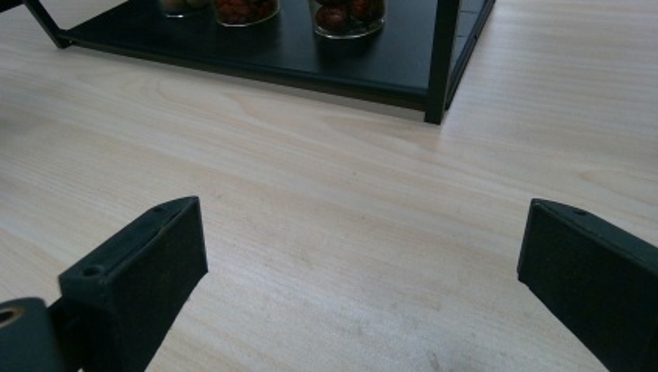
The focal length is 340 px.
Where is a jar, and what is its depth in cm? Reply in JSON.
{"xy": [346, 19], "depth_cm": 26.4}
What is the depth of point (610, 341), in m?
0.069
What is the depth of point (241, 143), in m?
0.212
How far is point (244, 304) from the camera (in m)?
0.141
